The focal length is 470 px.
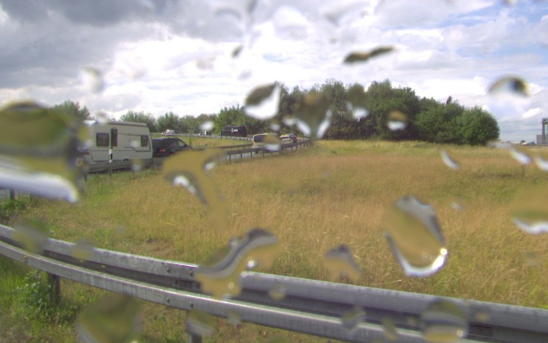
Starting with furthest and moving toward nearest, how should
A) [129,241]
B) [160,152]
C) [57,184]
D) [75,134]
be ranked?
[160,152] > [75,134] > [57,184] > [129,241]

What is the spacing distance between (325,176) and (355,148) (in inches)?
1505

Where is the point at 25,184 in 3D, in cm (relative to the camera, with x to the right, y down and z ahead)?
(-739, 35, 1484)

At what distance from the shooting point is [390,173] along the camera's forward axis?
26236 mm

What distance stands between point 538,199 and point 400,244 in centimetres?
1297

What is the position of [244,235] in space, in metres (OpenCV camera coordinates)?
(-0.48, 1.04, 8.11)

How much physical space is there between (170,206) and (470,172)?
19.0 meters

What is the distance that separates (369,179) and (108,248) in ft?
56.7

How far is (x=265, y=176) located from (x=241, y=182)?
276cm

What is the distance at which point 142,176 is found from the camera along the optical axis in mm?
21641

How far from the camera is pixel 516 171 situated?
26.2 metres

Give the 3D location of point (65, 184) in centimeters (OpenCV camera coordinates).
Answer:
(-709, 40, 1680)

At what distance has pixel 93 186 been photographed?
1653 cm

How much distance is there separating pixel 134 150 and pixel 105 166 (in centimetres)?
727

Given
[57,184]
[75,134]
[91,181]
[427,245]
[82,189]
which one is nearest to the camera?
[427,245]

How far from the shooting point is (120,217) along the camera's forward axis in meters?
11.5

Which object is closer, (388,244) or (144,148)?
(388,244)

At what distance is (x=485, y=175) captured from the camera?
2455cm

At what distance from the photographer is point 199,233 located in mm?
9141

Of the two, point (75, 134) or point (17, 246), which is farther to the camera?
point (75, 134)

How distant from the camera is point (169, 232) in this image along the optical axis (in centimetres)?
971

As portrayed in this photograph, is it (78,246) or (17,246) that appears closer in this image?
(17,246)

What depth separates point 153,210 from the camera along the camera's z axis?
40.4 ft
